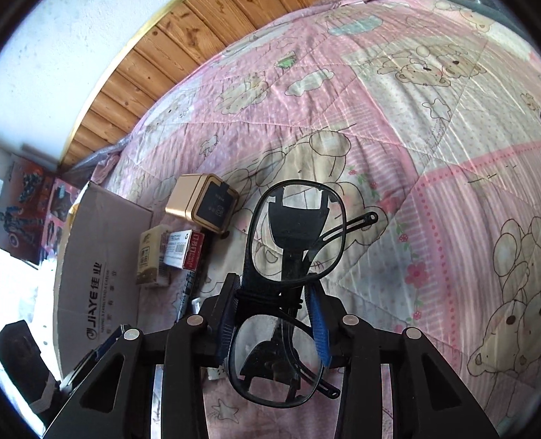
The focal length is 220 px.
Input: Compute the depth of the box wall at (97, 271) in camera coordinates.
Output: approx. 20.9 cm
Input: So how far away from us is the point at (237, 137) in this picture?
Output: approx. 25.8 cm
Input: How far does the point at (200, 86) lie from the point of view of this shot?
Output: approx. 42.5 cm
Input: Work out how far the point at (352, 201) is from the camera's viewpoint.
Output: approx. 15.5 cm
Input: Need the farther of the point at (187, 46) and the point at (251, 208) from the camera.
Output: the point at (187, 46)
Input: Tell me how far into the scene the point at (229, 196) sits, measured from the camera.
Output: approx. 20.9 cm
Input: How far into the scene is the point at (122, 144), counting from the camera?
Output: approx. 61.1 cm
